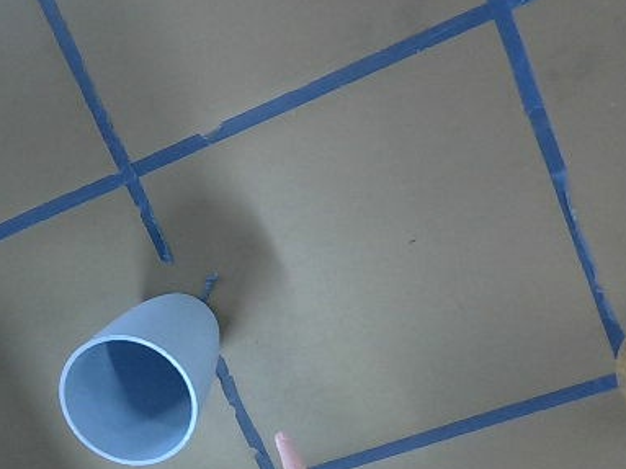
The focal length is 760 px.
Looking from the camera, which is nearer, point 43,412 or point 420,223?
point 420,223

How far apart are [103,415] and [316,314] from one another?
0.147 meters

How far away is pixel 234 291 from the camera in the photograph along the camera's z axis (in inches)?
19.42

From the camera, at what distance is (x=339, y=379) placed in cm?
50.1

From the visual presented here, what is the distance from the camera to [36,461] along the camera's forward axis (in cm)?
54.2

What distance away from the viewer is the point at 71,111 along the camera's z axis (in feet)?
1.555

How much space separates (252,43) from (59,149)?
0.143m

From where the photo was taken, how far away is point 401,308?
0.484 metres

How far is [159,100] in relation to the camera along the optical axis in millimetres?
466

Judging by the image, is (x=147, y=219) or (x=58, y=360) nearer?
(x=147, y=219)

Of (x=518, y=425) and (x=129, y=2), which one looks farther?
(x=518, y=425)

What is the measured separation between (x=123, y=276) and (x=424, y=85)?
0.752ft

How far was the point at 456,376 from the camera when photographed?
1.613ft

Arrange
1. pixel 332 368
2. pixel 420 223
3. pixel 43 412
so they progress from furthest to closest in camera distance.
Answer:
pixel 43 412
pixel 332 368
pixel 420 223

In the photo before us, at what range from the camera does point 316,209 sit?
474 mm

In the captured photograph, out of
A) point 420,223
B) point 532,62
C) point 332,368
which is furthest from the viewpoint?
point 332,368

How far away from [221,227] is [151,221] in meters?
0.047

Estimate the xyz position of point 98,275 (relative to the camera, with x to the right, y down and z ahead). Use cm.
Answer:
(-14.4, 2.7, 50.1)

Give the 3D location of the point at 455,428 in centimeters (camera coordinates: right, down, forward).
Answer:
(9.3, 12.8, 50.1)

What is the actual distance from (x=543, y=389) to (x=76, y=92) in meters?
0.351

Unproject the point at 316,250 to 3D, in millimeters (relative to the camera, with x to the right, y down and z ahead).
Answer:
(2, 10, 480)

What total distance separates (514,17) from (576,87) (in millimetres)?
53

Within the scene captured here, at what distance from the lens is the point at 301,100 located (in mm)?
458
